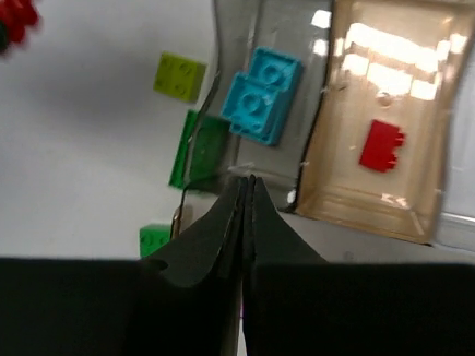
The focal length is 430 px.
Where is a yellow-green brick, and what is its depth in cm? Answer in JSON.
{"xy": [180, 75], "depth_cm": 32.6}
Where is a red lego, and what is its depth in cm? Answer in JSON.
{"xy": [387, 138], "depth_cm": 27.7}
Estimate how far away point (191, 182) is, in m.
0.283
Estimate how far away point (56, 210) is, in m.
0.382
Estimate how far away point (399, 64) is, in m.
0.305
